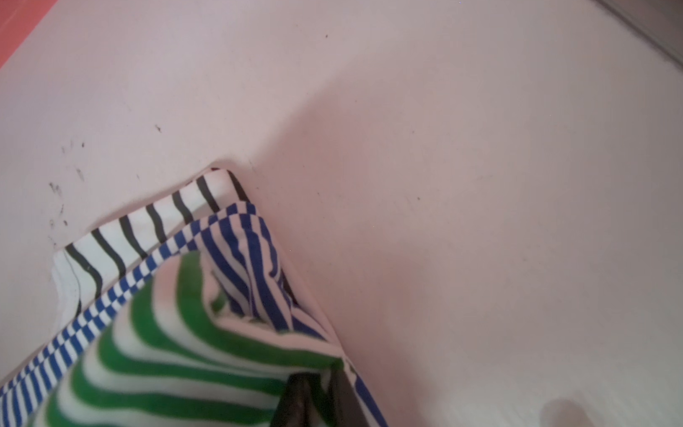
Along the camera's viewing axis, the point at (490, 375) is 113 millimeters out.
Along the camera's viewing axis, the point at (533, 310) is 115 millimeters out.
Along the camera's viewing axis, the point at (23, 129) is 213 millimeters out.
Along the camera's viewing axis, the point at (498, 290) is 119 millimeters out.
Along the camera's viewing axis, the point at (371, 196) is 137 millimeters out.
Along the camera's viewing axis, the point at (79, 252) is 152 millimeters out.
